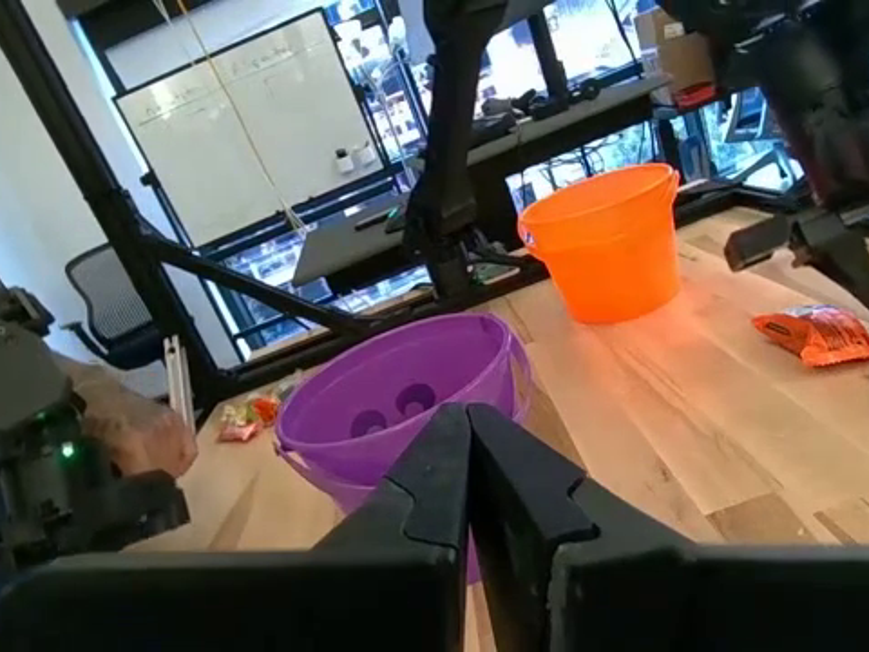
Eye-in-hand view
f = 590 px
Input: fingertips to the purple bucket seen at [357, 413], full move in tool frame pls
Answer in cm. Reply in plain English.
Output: Using the gripper's own axes, the move from the fingertips to the purple bucket seen at [357, 413] is 5.5 cm to the left, 14.2 cm down and 26.4 cm forward.
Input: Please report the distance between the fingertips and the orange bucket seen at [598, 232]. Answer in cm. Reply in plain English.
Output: I'd put it at 44.4 cm.
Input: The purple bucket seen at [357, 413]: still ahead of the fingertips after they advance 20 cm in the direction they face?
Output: yes
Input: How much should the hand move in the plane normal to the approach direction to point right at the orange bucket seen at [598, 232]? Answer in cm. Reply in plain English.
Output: In the tool frame, pointing the fingers straight at the orange bucket seen at [598, 232] calls for a shift of 14.3 cm to the right and 4.7 cm down.
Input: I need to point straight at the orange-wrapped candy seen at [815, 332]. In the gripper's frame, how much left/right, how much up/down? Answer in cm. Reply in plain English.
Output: Move the gripper 24.9 cm to the right and 8.2 cm down.
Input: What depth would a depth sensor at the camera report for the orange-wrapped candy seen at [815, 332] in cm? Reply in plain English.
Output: 38.7 cm, roughly.
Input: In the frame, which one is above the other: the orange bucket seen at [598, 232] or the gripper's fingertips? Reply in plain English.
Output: The orange bucket seen at [598, 232] appears above the gripper's fingertips in the frame.
